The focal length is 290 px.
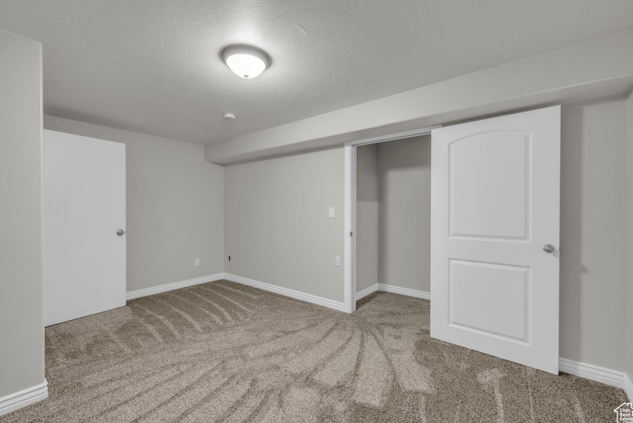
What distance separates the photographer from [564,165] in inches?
84.4

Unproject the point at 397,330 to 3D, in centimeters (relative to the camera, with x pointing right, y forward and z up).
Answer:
(81, 289, -119)

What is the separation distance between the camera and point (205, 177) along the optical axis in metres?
4.73

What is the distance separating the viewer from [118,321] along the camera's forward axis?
10.1 ft

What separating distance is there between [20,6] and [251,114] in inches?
73.4

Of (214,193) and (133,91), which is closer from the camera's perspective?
(133,91)

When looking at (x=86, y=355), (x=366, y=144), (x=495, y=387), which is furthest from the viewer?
(x=366, y=144)

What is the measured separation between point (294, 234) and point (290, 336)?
1.53m

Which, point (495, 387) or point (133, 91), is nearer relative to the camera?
point (495, 387)

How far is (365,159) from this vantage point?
3.99 m

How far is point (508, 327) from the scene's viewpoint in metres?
2.28

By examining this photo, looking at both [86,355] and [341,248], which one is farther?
[341,248]

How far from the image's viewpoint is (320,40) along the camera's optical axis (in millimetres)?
1798

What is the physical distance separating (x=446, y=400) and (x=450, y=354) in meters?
0.63

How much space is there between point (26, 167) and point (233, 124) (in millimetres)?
2104

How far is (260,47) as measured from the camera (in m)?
1.88

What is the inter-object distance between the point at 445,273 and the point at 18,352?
311 cm

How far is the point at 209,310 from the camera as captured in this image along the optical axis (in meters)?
3.42

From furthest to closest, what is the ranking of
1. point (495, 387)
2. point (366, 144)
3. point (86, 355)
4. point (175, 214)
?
point (175, 214) → point (366, 144) → point (86, 355) → point (495, 387)

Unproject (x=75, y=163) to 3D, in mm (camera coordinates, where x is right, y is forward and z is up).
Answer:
(-2600, 3092, 520)

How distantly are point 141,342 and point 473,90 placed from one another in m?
3.52

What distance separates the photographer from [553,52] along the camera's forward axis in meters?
1.91

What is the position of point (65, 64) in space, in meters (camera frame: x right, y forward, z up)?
(-1.82, 2.08, 1.06)
